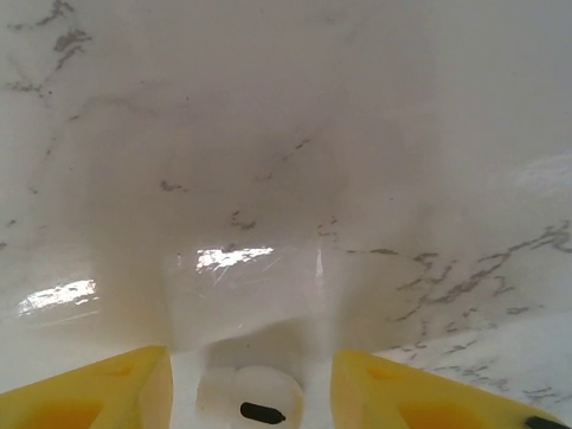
Operator: Depth estimate for the small white earbud seen at [252, 411], please.
A. 9 cm
B. 15 cm
C. 38 cm
D. 23 cm
Robot: A.
Operator: What's the z-distance of the point at [7, 241] from the camera?
A. 4 cm
B. 8 cm
C. 5 cm
Robot: B.
Operator: If I'm looking through this camera, how far away is the point at [571, 186]?
A. 88 cm
B. 18 cm
C. 40 cm
D. 8 cm
Robot: D.
Operator: What is the distance between the camera and the point at [529, 132]?
A. 14 cm
B. 8 cm
Robot: B.
